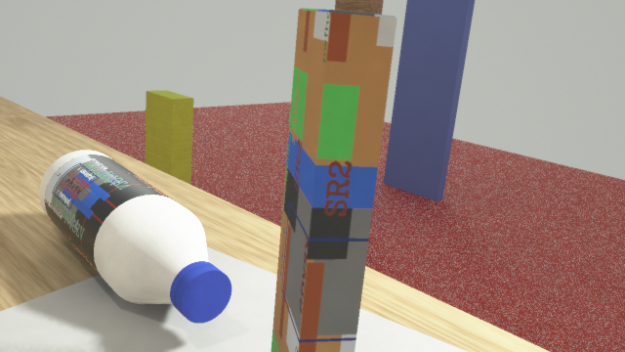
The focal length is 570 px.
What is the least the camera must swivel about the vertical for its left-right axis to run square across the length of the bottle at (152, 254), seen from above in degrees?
About 41 deg
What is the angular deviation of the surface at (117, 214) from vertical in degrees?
About 51 deg
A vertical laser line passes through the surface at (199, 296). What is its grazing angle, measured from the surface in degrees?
About 0 deg
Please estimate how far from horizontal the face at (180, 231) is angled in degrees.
About 28 deg
